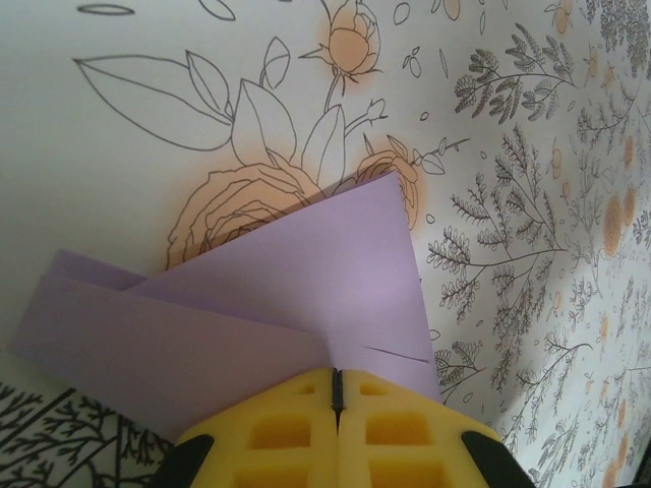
Work out how far left or right the sheet seen at 123,92 is from the claw. About 3.5 cm left.
In the wrist camera, up or down from the end effector centerline, how far is the sheet seen at 123,92? Around 6.6 cm up, I think.
